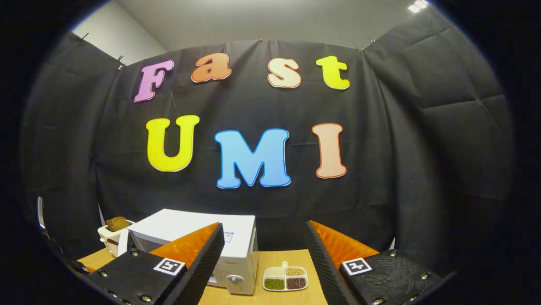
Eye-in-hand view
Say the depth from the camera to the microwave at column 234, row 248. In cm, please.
34.3
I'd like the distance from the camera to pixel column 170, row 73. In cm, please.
74.9
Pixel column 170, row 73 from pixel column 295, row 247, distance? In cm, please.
130.5
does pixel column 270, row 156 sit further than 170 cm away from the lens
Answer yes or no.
no
